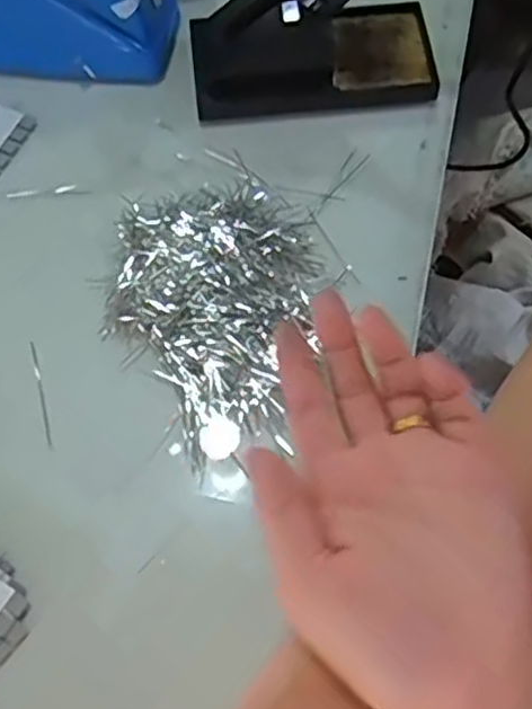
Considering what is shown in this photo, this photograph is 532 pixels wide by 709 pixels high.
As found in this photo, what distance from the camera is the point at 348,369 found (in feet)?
1.046

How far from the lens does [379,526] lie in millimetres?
276

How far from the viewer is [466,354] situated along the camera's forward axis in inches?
32.48

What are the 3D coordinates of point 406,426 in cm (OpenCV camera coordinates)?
(5.6, 2.8, 30.9)

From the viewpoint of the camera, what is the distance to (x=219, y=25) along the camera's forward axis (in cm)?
50.5

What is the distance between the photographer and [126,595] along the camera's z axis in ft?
1.333

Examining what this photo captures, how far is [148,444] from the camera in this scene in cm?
43.7

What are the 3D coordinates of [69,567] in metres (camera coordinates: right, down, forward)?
(-0.099, 0.108, 0.411)

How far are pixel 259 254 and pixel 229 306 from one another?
0.124 ft

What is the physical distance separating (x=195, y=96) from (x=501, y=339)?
0.449 m

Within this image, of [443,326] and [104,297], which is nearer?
[104,297]

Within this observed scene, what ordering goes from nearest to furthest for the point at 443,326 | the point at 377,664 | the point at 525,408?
the point at 377,664
the point at 525,408
the point at 443,326

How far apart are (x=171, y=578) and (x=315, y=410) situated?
0.149 meters

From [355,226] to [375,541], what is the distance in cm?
25.4

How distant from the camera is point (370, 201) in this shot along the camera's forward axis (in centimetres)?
49.0

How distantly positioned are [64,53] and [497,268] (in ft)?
1.726

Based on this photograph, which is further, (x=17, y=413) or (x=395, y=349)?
(x=17, y=413)

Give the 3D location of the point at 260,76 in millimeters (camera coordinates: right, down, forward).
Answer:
(-3, -182, 504)

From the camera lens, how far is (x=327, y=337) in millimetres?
321

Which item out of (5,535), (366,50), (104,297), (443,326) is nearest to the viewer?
(5,535)

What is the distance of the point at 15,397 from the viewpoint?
1.467ft

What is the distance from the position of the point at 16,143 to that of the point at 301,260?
0.667 ft

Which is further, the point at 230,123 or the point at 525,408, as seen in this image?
the point at 230,123
